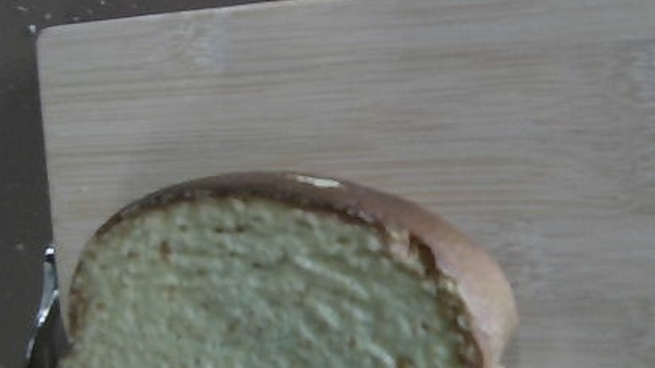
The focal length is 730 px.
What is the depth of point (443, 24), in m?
0.175
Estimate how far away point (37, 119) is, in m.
0.224
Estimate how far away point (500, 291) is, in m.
0.163
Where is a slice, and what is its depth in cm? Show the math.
Location: (306, 360)
Opposite edges: (72, 352), (501, 352)
Apparent span = 501 - 72 = 429 px
Physical span: about 8.9 cm
Distance from the camera = focal length * physical span / apparent span = 730 * 8.9 / 429 = 15.1 cm
